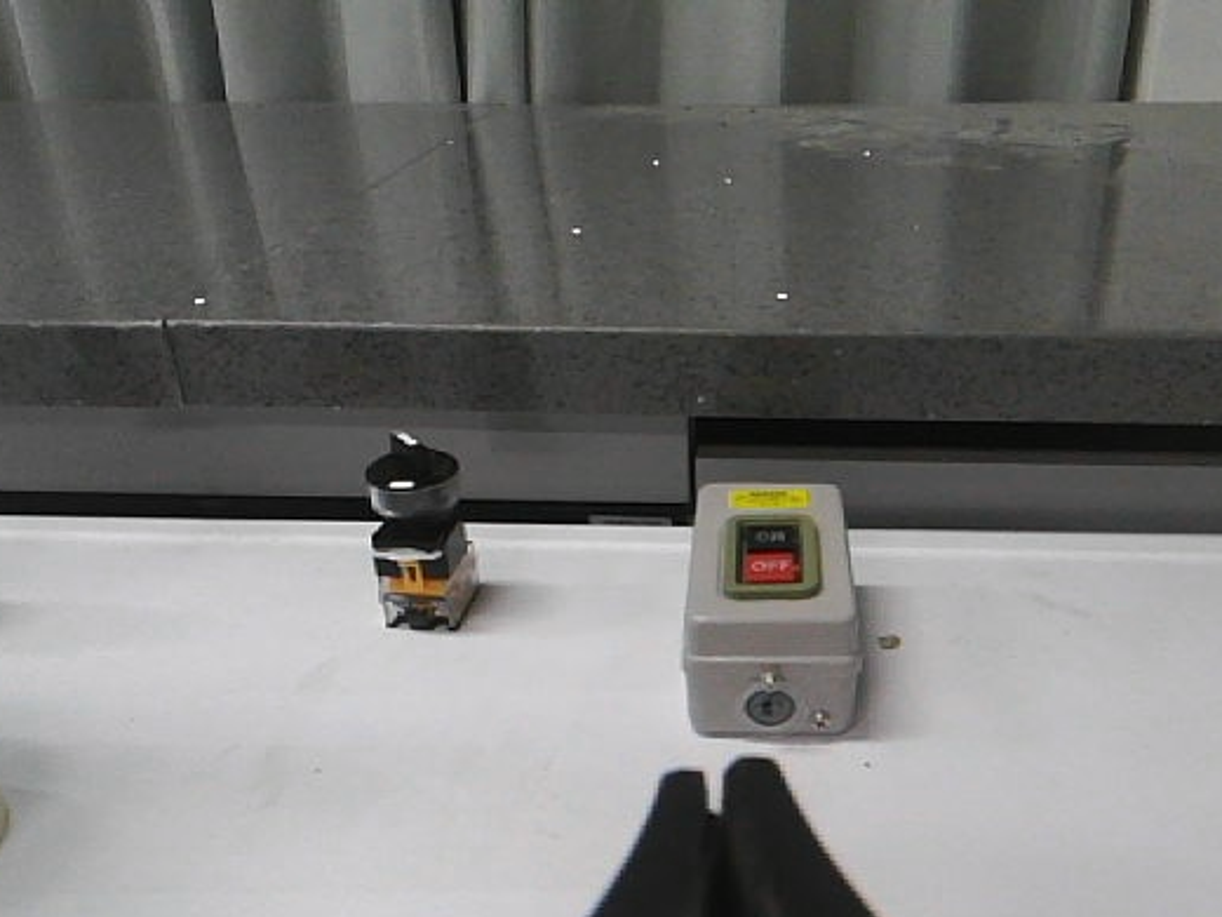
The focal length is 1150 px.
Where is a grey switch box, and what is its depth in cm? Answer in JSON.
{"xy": [771, 600], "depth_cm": 38.2}
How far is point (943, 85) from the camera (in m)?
1.05
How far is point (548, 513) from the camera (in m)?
0.54
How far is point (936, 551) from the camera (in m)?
0.51
